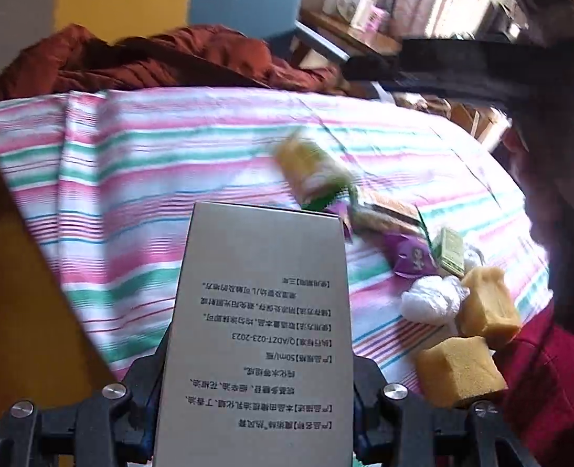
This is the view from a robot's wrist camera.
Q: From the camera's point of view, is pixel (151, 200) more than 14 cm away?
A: Yes
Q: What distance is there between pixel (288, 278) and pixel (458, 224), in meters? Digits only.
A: 0.415
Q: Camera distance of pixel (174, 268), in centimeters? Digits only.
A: 23.2
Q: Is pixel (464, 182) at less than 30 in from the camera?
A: Yes
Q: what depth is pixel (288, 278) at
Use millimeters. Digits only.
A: 99
